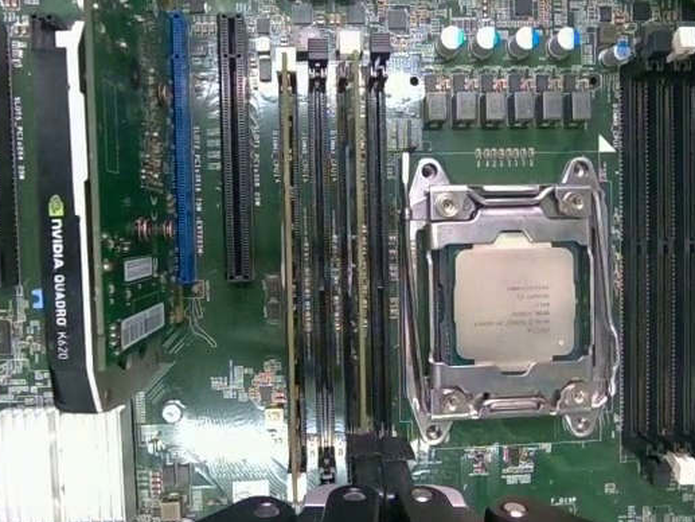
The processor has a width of 4.4 centimeters.
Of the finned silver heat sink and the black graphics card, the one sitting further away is the finned silver heat sink.
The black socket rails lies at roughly 18.8 centimeters from the camera.
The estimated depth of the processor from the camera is 18.7 centimeters.
